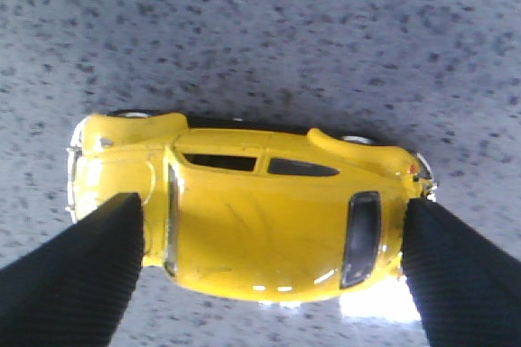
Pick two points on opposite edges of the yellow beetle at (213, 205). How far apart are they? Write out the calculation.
True size ≈ 8.9 cm
Edge pixels: (67, 189), (401, 227)
Size in the image = √((401 − 67)² + (227 − 189)²) = 336 px
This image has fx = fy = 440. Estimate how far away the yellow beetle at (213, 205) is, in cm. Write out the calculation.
Distance from the camera = focal length × true size ÷ size in the image = 440 × 8.9 ÷ 336 = 11.7 cm
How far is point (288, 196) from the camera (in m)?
0.109
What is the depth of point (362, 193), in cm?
11.2
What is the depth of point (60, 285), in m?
0.075
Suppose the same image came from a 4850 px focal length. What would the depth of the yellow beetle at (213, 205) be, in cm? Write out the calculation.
Distance from the camera = focal length × true size ÷ size in the image = 4850 × 8.9 ÷ 336 = 128.5 cm
